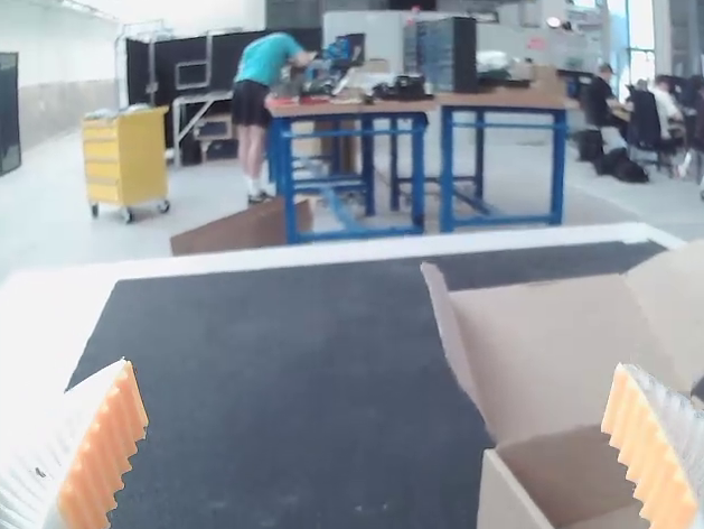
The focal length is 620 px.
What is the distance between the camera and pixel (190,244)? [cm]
around 282.0 cm
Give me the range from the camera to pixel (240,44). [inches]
around 274.7 in
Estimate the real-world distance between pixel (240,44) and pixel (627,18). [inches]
around 186.8 in
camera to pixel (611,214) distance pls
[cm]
around 431.8 cm
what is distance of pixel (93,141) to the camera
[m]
around 4.672 m
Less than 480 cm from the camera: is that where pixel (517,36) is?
no
